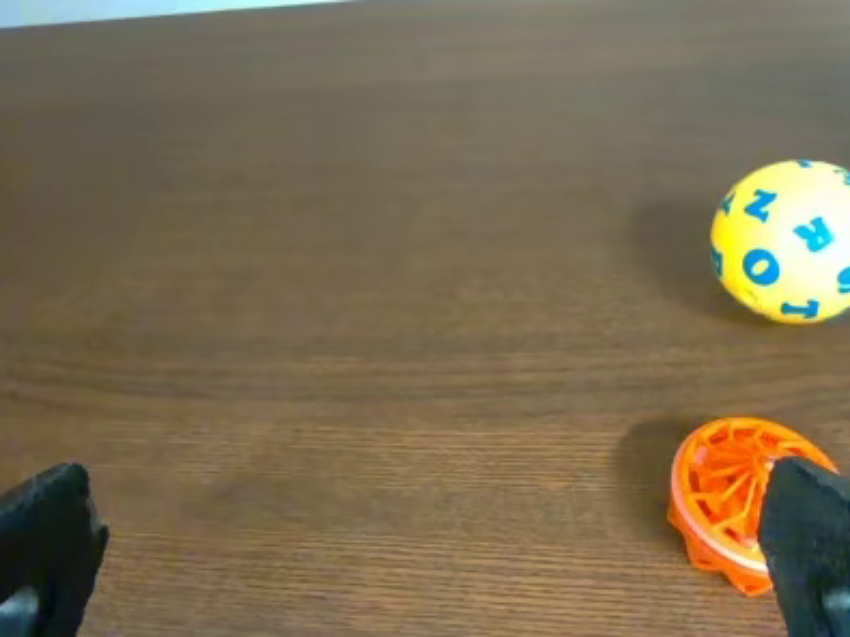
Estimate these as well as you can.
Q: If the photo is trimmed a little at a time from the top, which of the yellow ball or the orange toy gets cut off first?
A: The yellow ball.
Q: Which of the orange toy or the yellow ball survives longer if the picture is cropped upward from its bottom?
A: The yellow ball.
